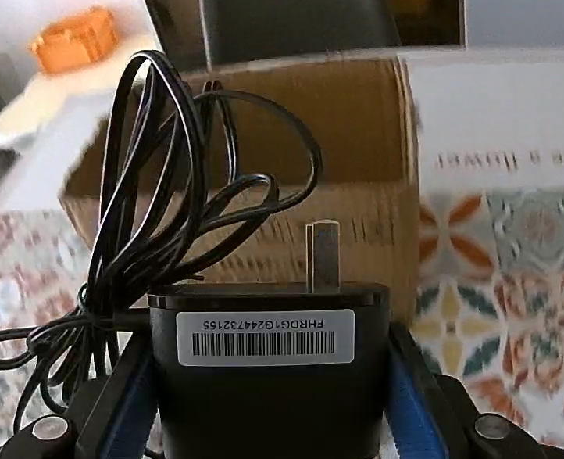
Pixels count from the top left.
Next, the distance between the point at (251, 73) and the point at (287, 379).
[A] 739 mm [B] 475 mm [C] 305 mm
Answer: C
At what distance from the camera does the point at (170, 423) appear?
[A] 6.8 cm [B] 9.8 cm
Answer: B
